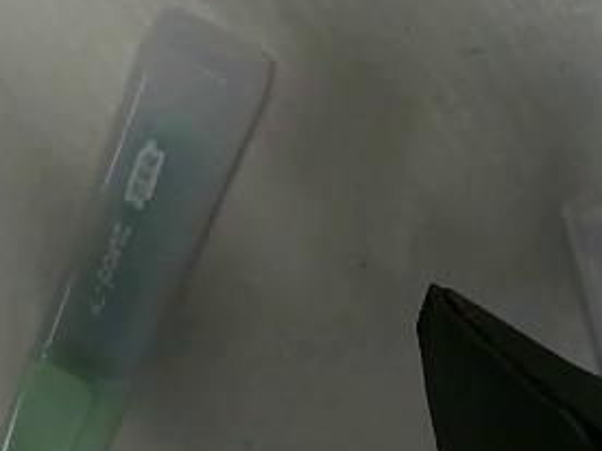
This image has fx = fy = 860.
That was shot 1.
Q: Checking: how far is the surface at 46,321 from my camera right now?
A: 170 mm
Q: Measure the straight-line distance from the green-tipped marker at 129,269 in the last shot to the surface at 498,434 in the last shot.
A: 77 mm
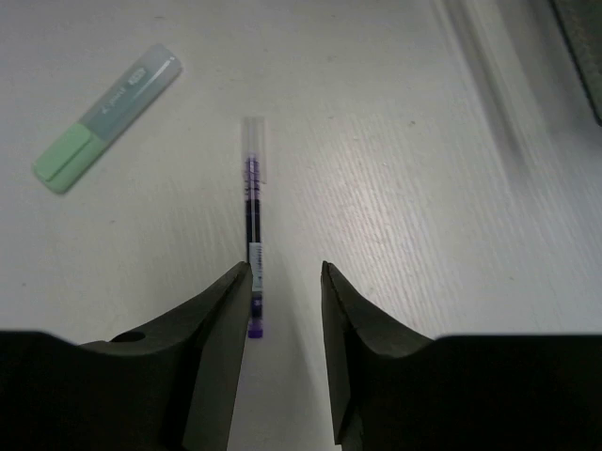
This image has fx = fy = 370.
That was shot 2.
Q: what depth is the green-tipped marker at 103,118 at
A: 233 mm
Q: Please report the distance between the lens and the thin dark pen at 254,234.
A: 233 mm
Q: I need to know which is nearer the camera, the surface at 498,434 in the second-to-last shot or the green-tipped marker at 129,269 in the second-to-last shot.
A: the surface at 498,434 in the second-to-last shot
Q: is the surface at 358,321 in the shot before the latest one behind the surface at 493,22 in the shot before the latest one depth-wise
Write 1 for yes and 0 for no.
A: 1
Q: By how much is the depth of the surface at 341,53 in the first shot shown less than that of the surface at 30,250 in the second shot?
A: 89 mm
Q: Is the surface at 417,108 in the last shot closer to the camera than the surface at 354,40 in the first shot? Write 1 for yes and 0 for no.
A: 0
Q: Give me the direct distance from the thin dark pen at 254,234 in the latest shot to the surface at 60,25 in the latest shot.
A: 202 mm
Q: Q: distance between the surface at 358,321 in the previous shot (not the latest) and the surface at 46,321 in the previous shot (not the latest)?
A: 63 mm
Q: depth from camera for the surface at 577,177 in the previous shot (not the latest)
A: 147 mm
